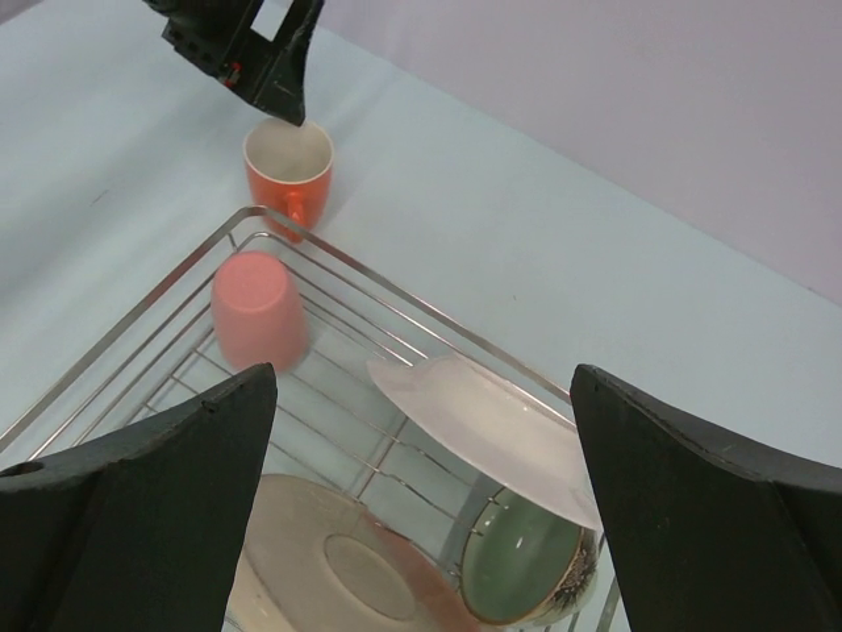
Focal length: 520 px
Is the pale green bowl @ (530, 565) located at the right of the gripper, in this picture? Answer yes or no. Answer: Yes.
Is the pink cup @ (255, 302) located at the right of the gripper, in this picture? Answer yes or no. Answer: No.
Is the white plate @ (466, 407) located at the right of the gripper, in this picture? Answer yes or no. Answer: Yes.
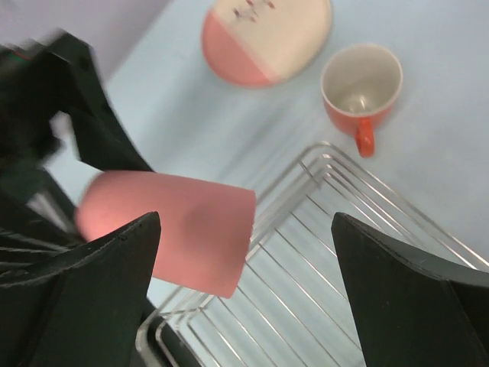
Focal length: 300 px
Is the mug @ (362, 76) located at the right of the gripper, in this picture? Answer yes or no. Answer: Yes.
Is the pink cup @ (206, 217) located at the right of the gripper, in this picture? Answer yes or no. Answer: No.
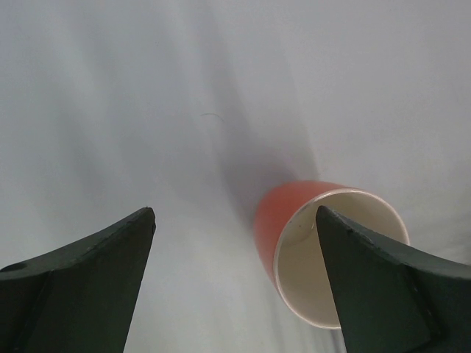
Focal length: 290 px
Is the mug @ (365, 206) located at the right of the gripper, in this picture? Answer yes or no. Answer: Yes.
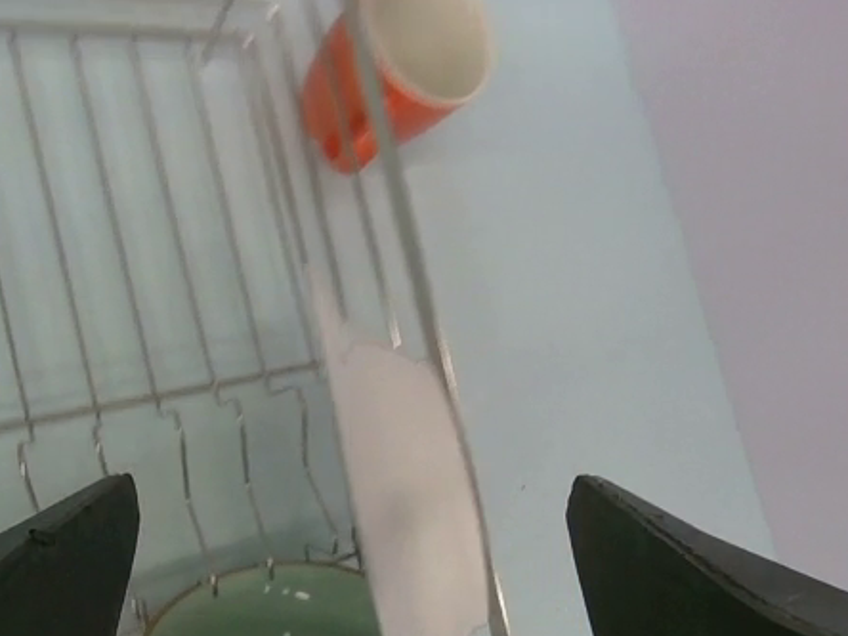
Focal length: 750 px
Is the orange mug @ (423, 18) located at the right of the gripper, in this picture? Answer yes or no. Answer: Yes.
